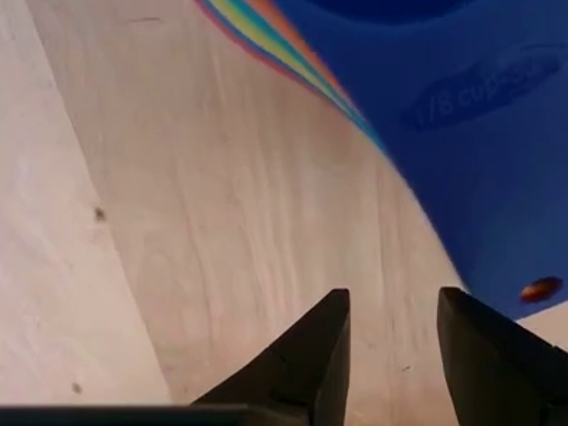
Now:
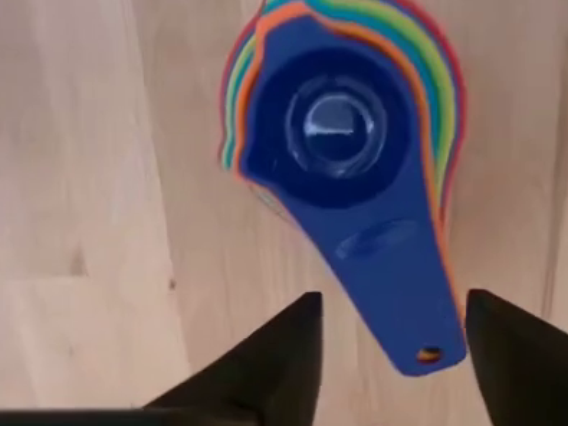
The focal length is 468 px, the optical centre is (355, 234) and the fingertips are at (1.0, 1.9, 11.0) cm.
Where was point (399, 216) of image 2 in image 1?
[535, 42]
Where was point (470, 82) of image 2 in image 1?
out of view
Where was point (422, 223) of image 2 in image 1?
out of view
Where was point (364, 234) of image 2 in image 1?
[458, 84]
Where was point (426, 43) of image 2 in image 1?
out of view
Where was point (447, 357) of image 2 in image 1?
[567, 288]
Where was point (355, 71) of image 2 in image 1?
out of view
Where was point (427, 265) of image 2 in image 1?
out of view
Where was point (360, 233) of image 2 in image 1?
[449, 83]
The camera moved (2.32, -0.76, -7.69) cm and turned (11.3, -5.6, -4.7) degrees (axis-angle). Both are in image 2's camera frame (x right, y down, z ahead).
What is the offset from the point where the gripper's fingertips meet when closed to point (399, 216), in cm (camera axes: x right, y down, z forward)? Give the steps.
Same point in image 1: (535, 42)
Lens distortion: small
Corrected for the turn = (535, 42) rotated by (-11.3, 5.6, 4.7) degrees = (589, 154)
Parallax in x = 589 - 399 = 190 px
Pixels from centre = 589 - 355 = 234 px
Depth = (focal length * move right - pixels from centre * move ahead) / parallax = (468 * 2.32 - 234 * (-7.69)) / 190 = (1085.76 - (-1799.46)) / 190 = 2885.22 / 190 = 15.2 cm
Right of the camera = (x - centre x) * depth / focal length = (399 - 355) * 15.2 / 468 = 1.4 cm
Down from the camera = (y - centre y) * depth / focal length = (216 - 234) * 15.2 / 468 = -0.6 cm
Offset = (right, down, depth) - fingertips = (1.4, -0.6, 15.2) - (1.0, 1.9, 11.0) = (0.4, -2.5, 4.2) cm
Would closing now pinch that exact spot? no
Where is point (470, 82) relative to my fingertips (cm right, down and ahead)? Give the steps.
Same point in image 1: out of view, so can't triangulate
Estimated depth ≈ 20.3 cm
Right of the camera = (x - centre x) * depth / focal length = (470 - 355) * 20.3 / 468 = 5.0 cm
Down from the camera = (y - centre y) * depth / focal length = (82 - 234) * 20.3 / 468 = -6.6 cm
Offset = (right, down, depth) - fingertips = (5.0, -6.6, 20.3) - (1.0, 1.9, 11.0) = (4.0, -8.5, 9.3) cm
Would closing now pinch that exact spot? no
